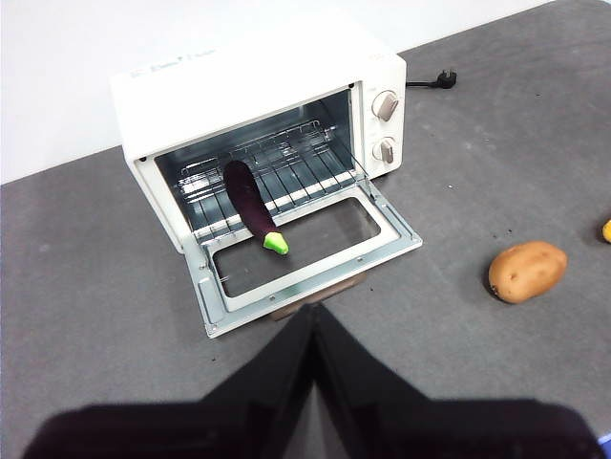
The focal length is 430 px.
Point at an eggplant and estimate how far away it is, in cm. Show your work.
Pixel: (249, 205)
Opposite edges: (240, 216), (264, 204)
Size in the image = √((264 - 240)² + (216 - 204)²) = 27 px
Real size ≈ 3.4 cm
Distance = focal length · real size / size in the image = 430 · 3.4 / 27 = 54.1 cm
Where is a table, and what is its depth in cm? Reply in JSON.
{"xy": [86, 286], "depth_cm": 63.6}
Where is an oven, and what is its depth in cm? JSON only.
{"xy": [257, 76], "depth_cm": 56.6}
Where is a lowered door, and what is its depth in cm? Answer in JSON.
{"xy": [306, 251], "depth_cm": 62.7}
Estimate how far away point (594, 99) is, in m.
0.77
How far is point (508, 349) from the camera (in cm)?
49.8
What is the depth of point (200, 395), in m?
0.51
